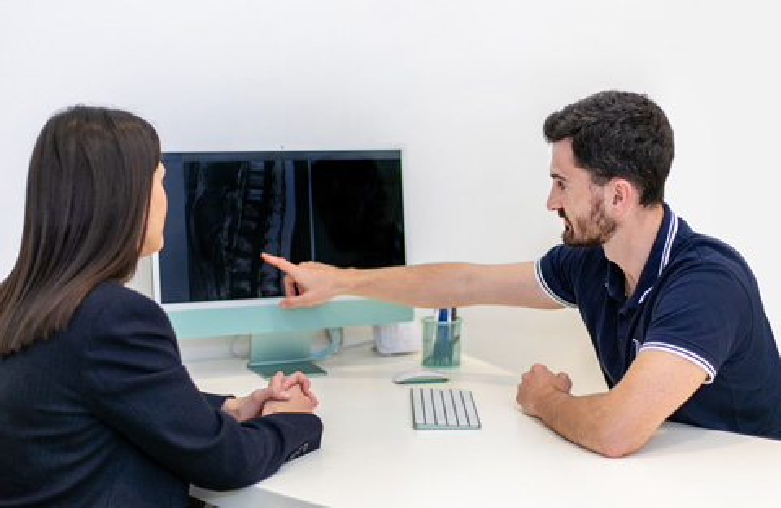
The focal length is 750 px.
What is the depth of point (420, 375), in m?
1.77
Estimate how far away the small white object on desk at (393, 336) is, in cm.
205.1
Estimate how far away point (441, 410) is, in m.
1.50
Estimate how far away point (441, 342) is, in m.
1.92
